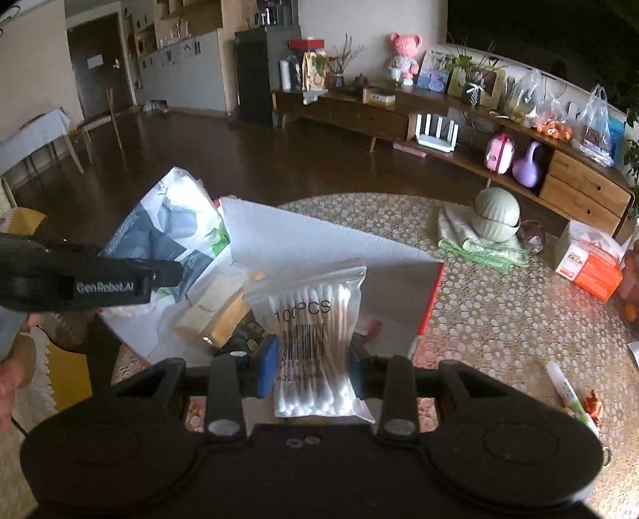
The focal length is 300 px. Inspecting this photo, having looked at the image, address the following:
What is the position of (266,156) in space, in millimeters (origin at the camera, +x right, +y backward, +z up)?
(-330, -1932, 805)

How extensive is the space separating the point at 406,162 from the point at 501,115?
726mm

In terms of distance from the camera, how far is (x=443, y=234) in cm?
45.1

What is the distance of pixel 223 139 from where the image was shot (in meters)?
2.246

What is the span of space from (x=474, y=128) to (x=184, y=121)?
2.951m

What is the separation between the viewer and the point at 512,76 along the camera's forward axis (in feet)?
3.708

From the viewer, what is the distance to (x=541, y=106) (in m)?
0.994

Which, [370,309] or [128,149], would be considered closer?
[370,309]

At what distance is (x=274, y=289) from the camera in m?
0.161

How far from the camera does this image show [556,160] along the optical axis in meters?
1.016

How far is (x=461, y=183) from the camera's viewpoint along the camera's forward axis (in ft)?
5.222

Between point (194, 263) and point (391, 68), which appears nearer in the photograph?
point (194, 263)

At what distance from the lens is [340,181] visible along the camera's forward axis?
5.350ft

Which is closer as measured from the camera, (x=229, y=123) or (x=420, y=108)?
(x=420, y=108)

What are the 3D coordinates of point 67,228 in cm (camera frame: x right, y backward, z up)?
(-170.5, -152.1, 31.0)

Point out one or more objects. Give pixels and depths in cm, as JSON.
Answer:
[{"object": "folded cloth", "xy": [479, 244], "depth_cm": 42.8}, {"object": "red-sided cardboard box", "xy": [429, 304], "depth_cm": 23.1}, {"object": "green lidded bowl", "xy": [497, 216], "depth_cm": 39.5}, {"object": "table", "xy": [499, 311], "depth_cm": 34.9}]

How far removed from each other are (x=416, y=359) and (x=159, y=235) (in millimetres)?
282

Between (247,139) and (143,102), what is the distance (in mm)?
3171
